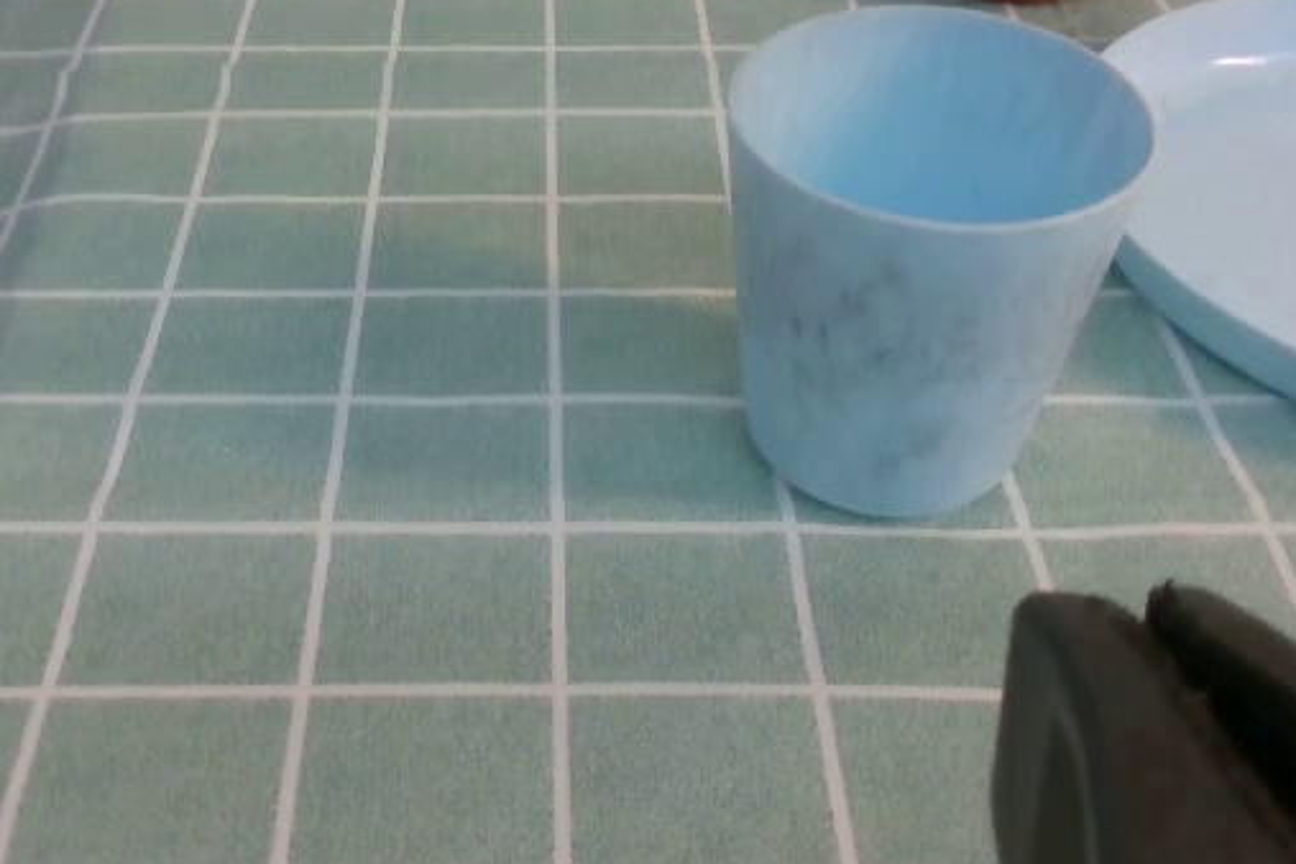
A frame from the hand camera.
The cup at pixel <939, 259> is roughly 7.0 cm across.
